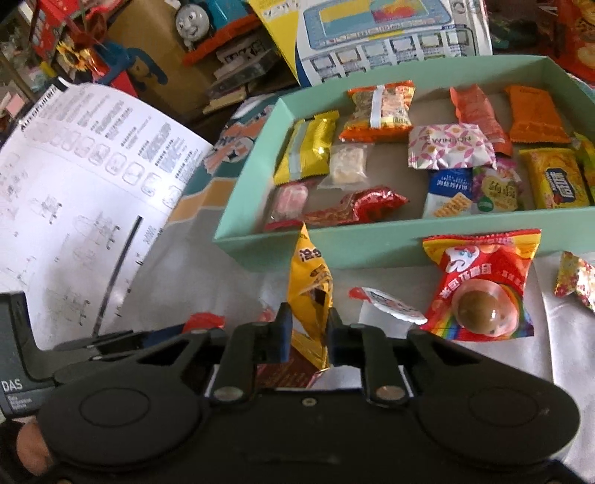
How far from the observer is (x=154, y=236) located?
0.42m

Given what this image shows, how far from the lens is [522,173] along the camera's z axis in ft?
0.60

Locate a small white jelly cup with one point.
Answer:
[386,302]

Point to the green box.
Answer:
(372, 248)

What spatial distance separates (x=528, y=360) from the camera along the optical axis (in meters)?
0.12

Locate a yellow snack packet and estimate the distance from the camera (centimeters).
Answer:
[309, 282], 13.8 centimeters

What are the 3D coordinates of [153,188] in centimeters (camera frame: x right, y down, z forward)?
(-27.3, -9.9, 42.5)

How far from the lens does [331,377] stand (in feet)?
0.60

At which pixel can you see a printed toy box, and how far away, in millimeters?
(391, 33), 277 millimeters

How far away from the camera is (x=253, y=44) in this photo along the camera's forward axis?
550 mm

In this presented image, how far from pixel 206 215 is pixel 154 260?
0.11 m

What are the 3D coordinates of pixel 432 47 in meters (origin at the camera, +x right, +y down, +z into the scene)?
(0.169, -0.269, 0.277)

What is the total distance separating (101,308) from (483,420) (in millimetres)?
464

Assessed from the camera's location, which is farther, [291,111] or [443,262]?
[291,111]

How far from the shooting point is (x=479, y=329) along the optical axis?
14.2 cm

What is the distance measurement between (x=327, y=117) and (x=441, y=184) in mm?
196

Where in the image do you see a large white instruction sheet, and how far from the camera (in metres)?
(81,194), 0.335 metres

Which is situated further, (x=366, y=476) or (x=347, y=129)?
(x=347, y=129)

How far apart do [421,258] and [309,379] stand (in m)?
0.12

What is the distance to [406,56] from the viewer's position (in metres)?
0.30

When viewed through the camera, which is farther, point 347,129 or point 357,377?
point 347,129

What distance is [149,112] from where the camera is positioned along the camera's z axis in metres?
0.43

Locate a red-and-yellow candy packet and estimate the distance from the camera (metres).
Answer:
(483, 282), 0.142 metres
